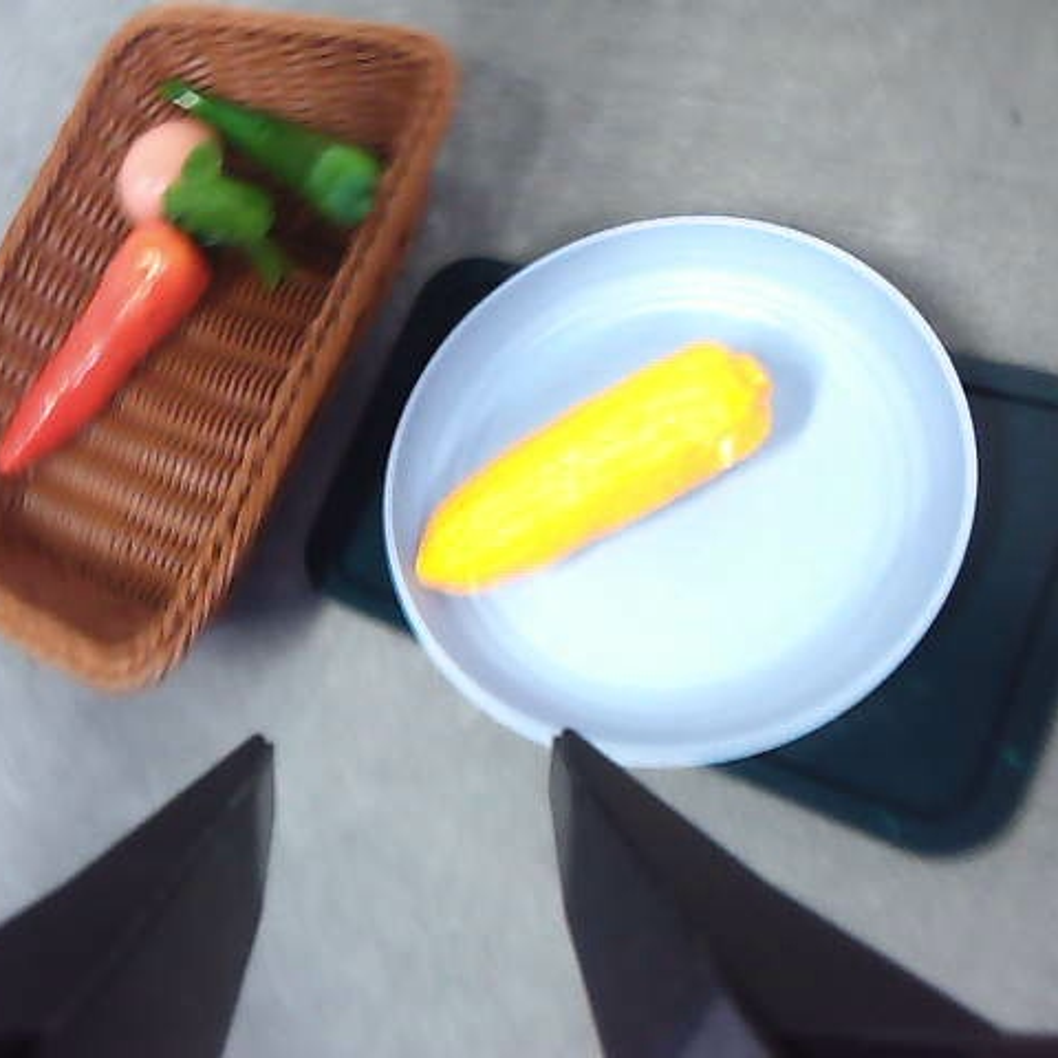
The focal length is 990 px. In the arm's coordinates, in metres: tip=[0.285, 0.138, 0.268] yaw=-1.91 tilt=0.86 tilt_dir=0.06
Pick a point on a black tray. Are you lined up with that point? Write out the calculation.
Black tray: at (924, 765)
Going straight down, the gripper lands at: (711, 884)
Gap right in the image ≈ 0.068 m
Gap up in the image ≈ 0.033 m
Image right, in the arm's axes = (cos(yaw), sin(yaw)) = (cos(-1.91), sin(-1.91)) = (-0.333, -0.943)
Image up, in the arm's axes = (-sin(yaw), cos(yaw)) = (0.943, -0.333)
Move = gap right × image right + gap up × image up = 0.068 × (-0.333, -0.943) + 0.033 × (0.943, -0.333) = (0.008, -0.075) m
Goal = tip + move = (0.285, 0.138) + (0.008, -0.075) = (0.293, 0.063) m
Distance to move = √(0.008² + (-0.075)²) = 0.075 m
Lined up (within 0.02 m)? 0.075 ≥ 0.02, so no
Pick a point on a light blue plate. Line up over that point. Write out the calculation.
Light blue plate: at (741, 616)
Going straight down, the gripper lands at: (711, 884)
Gap right in the image ≈ 0.021 m
Gap up in the image ≈ 0.085 m
Image right, in the arm's axes = (cos(yaw), sin(yaw)) = (cos(-1.91), sin(-1.91)) = (-0.333, -0.943)
Image up, in the arm's axes = (-sin(yaw), cos(yaw)) = (0.943, -0.333)
Move = gap right × image right + gap up × image up = 0.021 × (-0.333, -0.943) + 0.085 × (0.943, -0.333) = (0.073, -0.048) m
Goal = tip + move = (0.285, 0.138) + (0.073, -0.048) = (0.358, 0.090) m
Distance to move = √(0.073² + (-0.048)²) = 0.087 m
Lined up before moving (within 0.02 m)? 0.087 ≥ 0.02, so no
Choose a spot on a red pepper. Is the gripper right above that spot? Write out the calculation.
Red pepper: at (155, 281)
Going straight down, the gripper lands at: (711, 884)
Gap right in the image ≈ -0.197 m
Gap up in the image ≈ 0.246 m
Image right, in the arm's axes = (cos(yaw), sin(yaw)) = (cos(-1.91), sin(-1.91)) = (-0.333, -0.943)
Image up, in the arm's axes = (-sin(yaw), cos(yaw)) = (0.943, -0.333)
Move = gap right × image right + gap up × image up = -0.197 × (-0.333, -0.943) + 0.246 × (0.943, -0.333) = (0.298, 0.104) m
Goal = tip + move = (0.285, 0.138) + (0.298, 0.104) = (0.583, 0.242) m
Distance to move = √(0.298² + 0.104²) = 0.316 m
Lined up (within 0.02 m)? 0.316 ≥ 0.02, so no
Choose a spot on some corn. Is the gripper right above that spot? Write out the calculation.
Corn: at (644, 441)
Going straight down, the gripper lands at: (711, 884)
Gap right in the image ≈ 0.002 m
Gap up in the image ≈ 0.133 m
Image right, in the arm's axes = (cos(yaw), sin(yaw)) = (cos(-1.91), sin(-1.91)) = (-0.333, -0.943)
Image up, in the arm's axes = (-sin(yaw), cos(yaw)) = (0.943, -0.333)
Move = gap right × image right + gap up × image up = 0.002 × (-0.333, -0.943) + 0.133 × (0.943, -0.333) = (0.125, -0.046) m
Goal = tip + move = (0.285, 0.138) + (0.125, -0.046) = (0.410, 0.092) m
Distance to move = √(0.125² + (-0.046)²) = 0.133 m
Lined up (within 0.02 m)? 0.133 ≥ 0.02, so no
